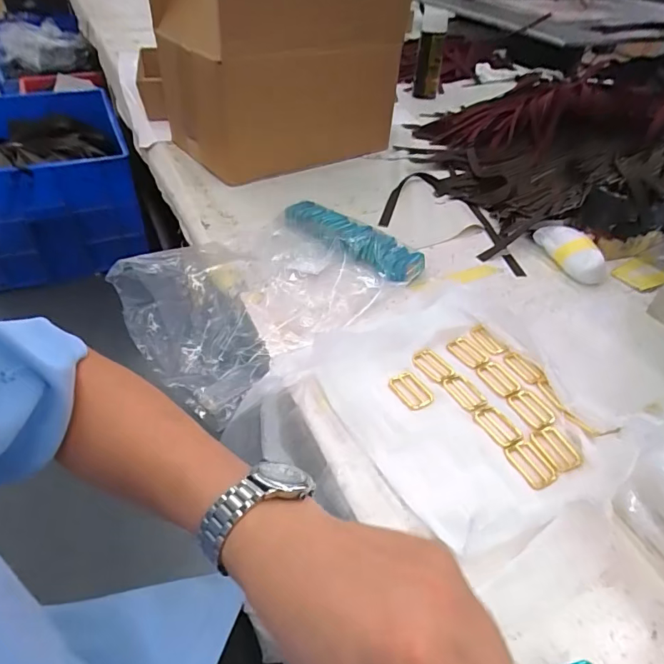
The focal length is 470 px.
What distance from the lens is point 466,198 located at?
2.667 feet

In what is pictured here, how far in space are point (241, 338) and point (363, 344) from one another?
142mm

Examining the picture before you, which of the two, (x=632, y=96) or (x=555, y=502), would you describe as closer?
(x=555, y=502)

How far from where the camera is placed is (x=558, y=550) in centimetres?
36.0

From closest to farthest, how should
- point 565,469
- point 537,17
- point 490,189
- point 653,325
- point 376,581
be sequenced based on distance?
1. point 376,581
2. point 565,469
3. point 653,325
4. point 490,189
5. point 537,17

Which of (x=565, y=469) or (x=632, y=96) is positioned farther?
(x=632, y=96)

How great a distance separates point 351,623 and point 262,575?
5.5cm

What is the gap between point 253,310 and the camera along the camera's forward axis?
56.7cm

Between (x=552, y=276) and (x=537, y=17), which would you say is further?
(x=537, y=17)

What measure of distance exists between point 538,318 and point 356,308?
23.3 centimetres

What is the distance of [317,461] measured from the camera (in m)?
0.420

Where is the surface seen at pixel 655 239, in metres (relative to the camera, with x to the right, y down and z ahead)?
(0.476, -0.136, 0.691)

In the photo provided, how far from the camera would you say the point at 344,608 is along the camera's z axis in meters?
0.206

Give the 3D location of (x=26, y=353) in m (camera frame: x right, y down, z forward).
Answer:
(-0.188, 0.013, 0.289)

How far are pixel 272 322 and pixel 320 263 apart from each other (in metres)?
0.116

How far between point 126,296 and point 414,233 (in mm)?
450

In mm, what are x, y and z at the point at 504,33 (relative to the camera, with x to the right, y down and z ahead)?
(554, -961, 1510)

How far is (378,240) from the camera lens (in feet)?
2.069

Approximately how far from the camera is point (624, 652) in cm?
32.3

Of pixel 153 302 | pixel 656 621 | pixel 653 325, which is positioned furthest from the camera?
pixel 653 325

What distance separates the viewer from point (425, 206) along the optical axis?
0.802 m

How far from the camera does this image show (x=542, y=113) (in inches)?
34.99

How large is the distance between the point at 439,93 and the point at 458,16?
497 millimetres
